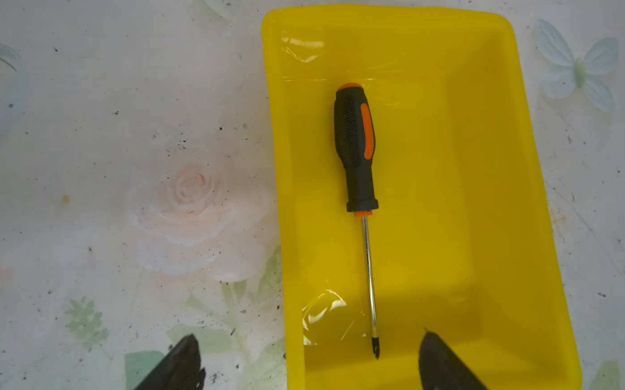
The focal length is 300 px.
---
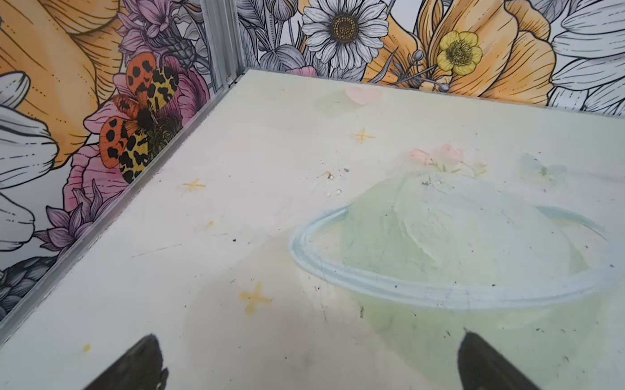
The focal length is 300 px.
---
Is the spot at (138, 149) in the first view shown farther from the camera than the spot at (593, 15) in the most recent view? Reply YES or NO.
NO.

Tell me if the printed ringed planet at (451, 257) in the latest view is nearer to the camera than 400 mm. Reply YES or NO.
YES.

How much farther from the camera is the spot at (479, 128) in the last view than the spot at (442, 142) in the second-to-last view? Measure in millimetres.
97 mm.

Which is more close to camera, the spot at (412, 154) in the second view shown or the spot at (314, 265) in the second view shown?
The spot at (314, 265) in the second view shown.

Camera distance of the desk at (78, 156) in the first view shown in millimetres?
About 230 mm.

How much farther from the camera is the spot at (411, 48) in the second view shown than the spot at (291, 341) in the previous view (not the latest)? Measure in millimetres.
267 mm.

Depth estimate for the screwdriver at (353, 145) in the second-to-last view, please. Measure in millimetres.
About 241 mm.

